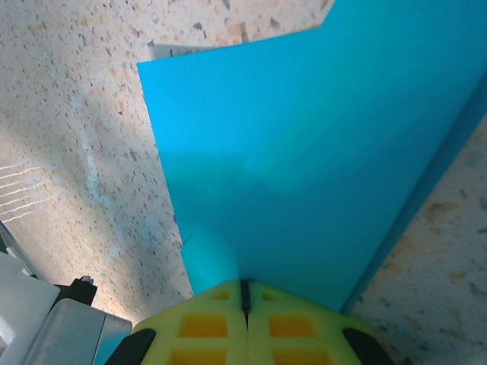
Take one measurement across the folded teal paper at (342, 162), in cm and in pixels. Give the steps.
True size ≈ 5.0 cm
Edge pixels: (311, 30), (370, 277)
Apparent size = √((370 - 311)² + (277 - 30)²) = 254 px
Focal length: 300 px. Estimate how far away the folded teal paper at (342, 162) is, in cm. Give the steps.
Distance = focal length × true size / apparent size = 300 × 5.0 / 254 = 5.9 cm
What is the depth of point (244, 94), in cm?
6.7
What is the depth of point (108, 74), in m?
0.105
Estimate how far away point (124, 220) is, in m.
0.142
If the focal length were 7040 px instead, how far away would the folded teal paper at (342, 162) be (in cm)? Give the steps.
Distance = focal length × true size / apparent size = 7040 × 5.0 / 254 = 138.6 cm
